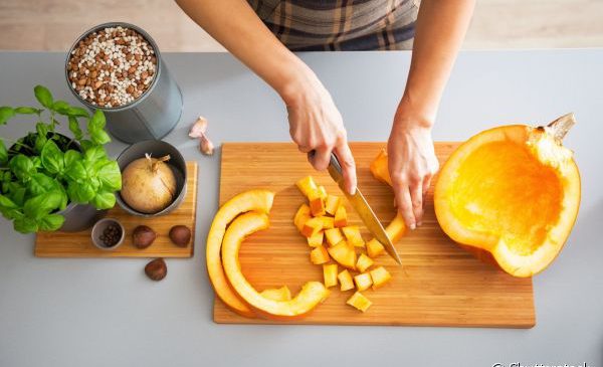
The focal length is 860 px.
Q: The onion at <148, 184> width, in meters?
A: It measures about 0.08m.
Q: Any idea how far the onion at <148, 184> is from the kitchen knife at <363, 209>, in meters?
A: Somewhere around 0.30m.
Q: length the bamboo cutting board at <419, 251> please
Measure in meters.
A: Somewhere around 0.49m.
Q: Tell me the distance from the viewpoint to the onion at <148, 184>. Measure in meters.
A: About 1.19m.
